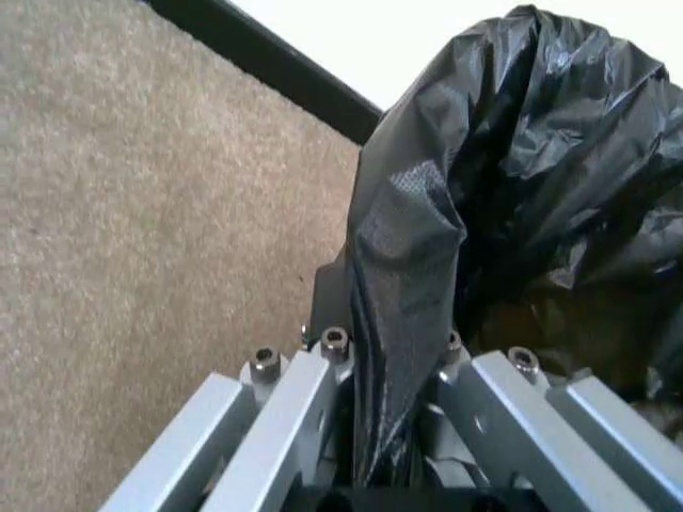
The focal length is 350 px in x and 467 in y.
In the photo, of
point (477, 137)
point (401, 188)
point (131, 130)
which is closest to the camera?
point (401, 188)

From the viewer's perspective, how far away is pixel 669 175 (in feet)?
0.509

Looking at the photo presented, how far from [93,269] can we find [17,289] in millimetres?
47

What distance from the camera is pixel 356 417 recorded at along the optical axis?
0.092 metres

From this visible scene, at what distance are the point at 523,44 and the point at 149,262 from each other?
30.1 cm

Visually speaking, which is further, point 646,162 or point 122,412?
point 122,412

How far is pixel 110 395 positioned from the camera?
262mm

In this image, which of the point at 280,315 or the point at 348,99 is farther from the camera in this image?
the point at 348,99

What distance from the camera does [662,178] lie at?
156mm

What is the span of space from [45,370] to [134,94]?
0.210m

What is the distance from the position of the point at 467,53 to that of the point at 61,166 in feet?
1.075

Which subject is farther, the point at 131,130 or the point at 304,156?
the point at 304,156

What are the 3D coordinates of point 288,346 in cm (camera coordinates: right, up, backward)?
(-5.1, -6.6, -34.6)

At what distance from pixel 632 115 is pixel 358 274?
146mm

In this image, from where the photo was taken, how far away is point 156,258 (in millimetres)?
307

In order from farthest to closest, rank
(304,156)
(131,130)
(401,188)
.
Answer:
1. (304,156)
2. (131,130)
3. (401,188)

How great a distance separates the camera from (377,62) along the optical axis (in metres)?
0.415

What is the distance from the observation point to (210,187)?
14.05 inches

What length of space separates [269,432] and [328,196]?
0.379 meters

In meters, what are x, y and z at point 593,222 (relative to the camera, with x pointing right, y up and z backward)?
(0.123, 0.013, -0.165)

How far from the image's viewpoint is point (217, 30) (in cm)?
40.8

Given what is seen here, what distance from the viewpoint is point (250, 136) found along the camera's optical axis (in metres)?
0.404

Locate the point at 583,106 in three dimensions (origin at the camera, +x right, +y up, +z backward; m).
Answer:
(0.111, 0.052, -0.155)
